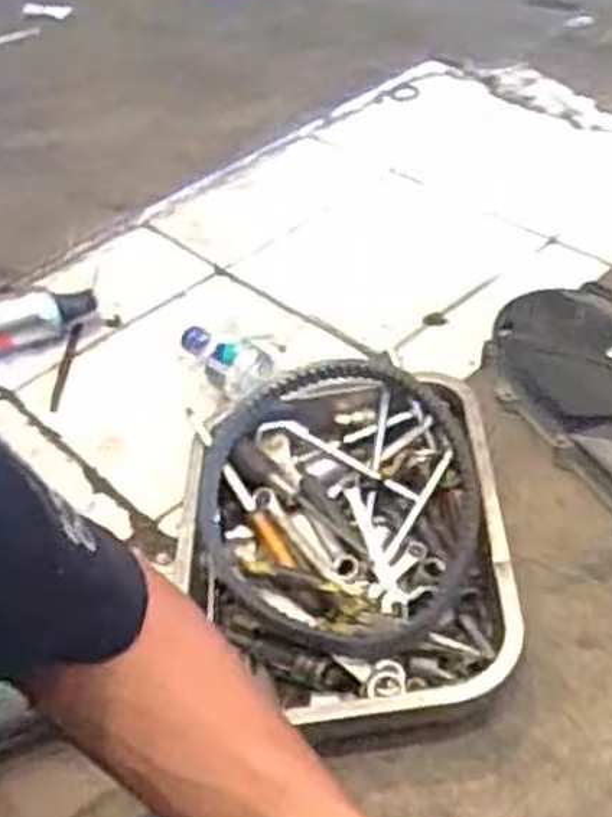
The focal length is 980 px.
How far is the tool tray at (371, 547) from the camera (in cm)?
85.8
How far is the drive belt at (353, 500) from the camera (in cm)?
85.2
